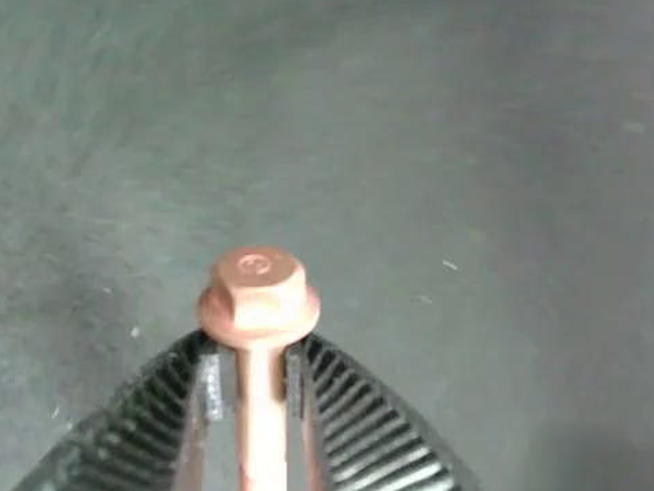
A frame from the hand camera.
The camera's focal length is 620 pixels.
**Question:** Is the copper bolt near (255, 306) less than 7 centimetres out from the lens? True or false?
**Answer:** false

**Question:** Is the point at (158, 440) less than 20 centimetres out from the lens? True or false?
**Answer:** true

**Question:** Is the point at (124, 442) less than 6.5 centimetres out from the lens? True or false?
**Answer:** false

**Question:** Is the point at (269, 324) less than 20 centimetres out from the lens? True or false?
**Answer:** true

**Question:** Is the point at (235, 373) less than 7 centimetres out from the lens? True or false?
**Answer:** false

